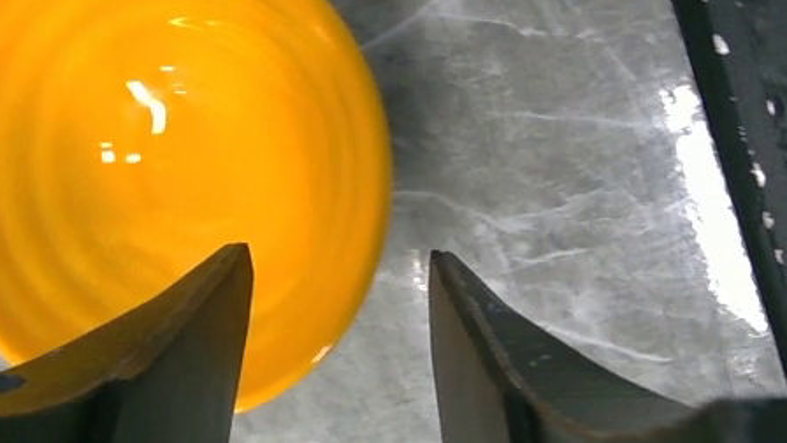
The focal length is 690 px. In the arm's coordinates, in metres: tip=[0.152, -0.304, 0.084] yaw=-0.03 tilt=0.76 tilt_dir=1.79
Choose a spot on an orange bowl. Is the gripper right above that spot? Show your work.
Orange bowl: pixel (148, 97)
Going straight down, the gripper lands at: (360, 244)
Offset right in the image ~ -0.072 m
Offset up in the image ~ 0.033 m
Image right, in the arm's axes = (cos(yaw), sin(yaw)) = (cos(-0.03), sin(-0.03)) = (1.000, -0.030)
Image up, in the arm's axes = (-sin(yaw), cos(yaw)) = (0.030, 1.000)
Move = offset right * image right + offset up * image up = -0.072 * (1.000, -0.030) + 0.033 * (0.030, 1.000) = (-0.071, 0.035) m
Goal = tip + move = (0.152, -0.304) + (-0.071, 0.035) = (0.081, -0.269) m
Length of the move = sqrt((-0.071)**2 + 0.035**2) = 0.079 m
Lined up (within 0.02 m)? 0.079 >= 0.02, so no
